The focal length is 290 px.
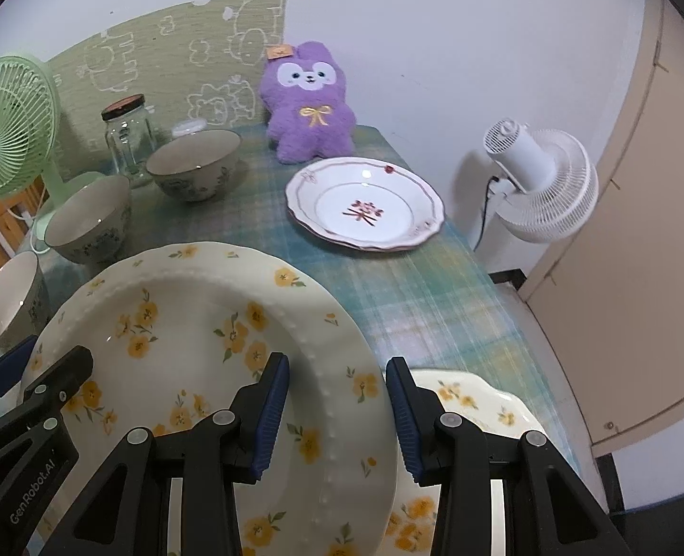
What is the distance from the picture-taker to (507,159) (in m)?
0.465

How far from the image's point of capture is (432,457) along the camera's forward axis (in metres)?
0.066

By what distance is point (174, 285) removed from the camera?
0.455 ft

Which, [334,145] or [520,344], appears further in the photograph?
[334,145]

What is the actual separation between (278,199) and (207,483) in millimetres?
334

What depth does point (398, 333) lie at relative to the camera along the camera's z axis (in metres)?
0.242

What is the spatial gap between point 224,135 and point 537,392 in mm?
461

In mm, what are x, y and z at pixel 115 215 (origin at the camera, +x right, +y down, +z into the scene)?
(-229, -66, 227)

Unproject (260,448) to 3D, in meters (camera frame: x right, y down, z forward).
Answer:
(-0.022, 0.047, 0.069)

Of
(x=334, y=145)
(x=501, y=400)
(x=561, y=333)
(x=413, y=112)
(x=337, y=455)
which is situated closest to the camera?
(x=337, y=455)

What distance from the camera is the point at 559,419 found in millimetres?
190

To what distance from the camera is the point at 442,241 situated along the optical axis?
1.060 ft

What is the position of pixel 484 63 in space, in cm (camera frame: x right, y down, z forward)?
(31.2, -47.1, 45.3)

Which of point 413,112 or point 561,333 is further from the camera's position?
point 561,333

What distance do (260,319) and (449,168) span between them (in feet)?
2.278

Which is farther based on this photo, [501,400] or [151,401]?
[501,400]

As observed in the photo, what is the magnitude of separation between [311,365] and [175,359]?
7.9 centimetres

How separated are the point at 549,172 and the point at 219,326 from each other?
64.5 centimetres

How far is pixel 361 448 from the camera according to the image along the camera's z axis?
0.094 meters

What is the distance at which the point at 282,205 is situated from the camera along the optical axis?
341mm

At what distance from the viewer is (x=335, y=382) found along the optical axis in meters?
0.109

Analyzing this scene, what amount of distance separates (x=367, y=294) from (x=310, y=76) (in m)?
0.334

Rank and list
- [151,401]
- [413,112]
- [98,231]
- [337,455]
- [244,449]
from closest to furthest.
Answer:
1. [244,449]
2. [337,455]
3. [151,401]
4. [98,231]
5. [413,112]
